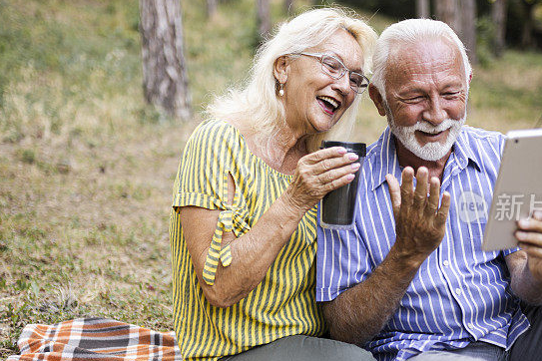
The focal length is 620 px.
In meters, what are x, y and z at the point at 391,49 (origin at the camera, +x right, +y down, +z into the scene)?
(0.48, -0.52, 2.46)

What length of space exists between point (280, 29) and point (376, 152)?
63 cm

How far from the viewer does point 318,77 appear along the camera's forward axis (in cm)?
237

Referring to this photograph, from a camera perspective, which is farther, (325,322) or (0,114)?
(0,114)

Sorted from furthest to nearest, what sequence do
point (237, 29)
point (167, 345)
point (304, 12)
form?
point (237, 29) > point (167, 345) > point (304, 12)

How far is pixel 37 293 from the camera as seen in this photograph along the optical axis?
352cm

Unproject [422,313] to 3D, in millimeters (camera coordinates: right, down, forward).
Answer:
(559, 491, 2250)

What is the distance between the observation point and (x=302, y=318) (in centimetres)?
240

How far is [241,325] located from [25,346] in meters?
1.28

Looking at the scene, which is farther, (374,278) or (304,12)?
(304,12)

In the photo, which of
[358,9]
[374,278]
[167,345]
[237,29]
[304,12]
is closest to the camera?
[374,278]

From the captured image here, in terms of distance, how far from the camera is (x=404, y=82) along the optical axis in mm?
2400

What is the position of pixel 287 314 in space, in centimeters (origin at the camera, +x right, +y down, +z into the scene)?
(7, 52, 237)

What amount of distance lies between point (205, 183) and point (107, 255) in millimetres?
2374

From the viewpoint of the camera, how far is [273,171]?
2.40 metres

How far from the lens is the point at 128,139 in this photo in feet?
23.1

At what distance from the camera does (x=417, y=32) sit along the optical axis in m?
2.43

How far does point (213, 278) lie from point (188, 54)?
10.7 meters

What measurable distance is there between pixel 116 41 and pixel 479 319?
10674 millimetres

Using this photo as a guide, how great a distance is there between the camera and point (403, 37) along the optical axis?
8.00ft

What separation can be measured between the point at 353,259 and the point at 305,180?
46 cm

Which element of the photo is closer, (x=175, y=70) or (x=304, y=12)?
(x=304, y=12)

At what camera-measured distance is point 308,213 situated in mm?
2459
